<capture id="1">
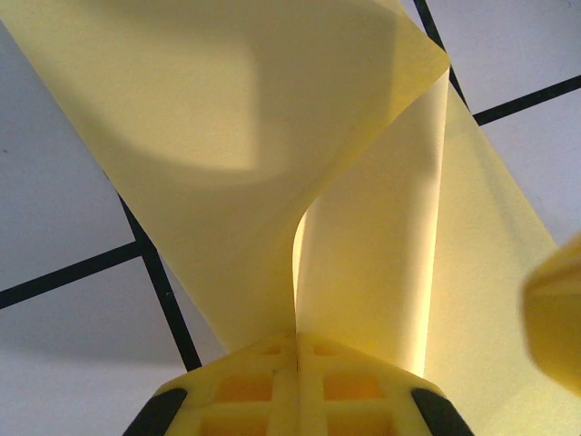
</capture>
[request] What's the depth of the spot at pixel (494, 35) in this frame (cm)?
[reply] ~11.3 cm.
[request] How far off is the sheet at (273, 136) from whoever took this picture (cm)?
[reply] ~9.9 cm.
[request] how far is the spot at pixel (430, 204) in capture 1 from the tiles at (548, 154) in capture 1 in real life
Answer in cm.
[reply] ~4.8 cm.
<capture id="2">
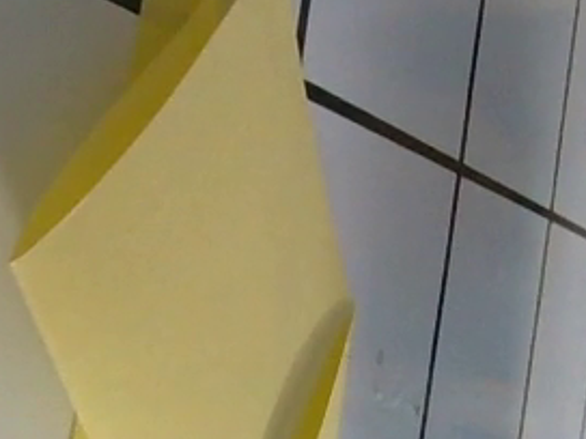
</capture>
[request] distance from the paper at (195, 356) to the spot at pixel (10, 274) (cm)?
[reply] ~3.8 cm.
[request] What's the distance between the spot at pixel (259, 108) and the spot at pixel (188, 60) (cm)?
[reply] ~2.4 cm.
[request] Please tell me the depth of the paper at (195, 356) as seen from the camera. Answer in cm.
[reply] ~14.6 cm.
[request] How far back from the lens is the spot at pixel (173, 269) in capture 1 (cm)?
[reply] ~9.2 cm.
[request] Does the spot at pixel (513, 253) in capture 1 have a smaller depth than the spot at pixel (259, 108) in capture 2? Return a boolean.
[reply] True
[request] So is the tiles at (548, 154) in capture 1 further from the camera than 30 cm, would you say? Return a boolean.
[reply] False
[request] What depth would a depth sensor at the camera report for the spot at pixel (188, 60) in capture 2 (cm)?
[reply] ~14.1 cm.
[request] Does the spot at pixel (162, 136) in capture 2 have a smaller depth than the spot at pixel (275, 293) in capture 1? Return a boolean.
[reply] False
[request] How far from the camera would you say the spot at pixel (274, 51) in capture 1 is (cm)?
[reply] ~10.1 cm.
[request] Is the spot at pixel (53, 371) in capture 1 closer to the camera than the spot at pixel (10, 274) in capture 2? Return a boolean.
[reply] True
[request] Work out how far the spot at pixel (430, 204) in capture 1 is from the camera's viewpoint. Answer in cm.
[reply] ~10.0 cm.
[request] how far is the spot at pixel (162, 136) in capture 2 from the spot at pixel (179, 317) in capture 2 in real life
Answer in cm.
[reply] ~3.1 cm.
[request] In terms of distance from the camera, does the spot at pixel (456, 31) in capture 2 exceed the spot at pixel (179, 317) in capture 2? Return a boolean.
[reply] True
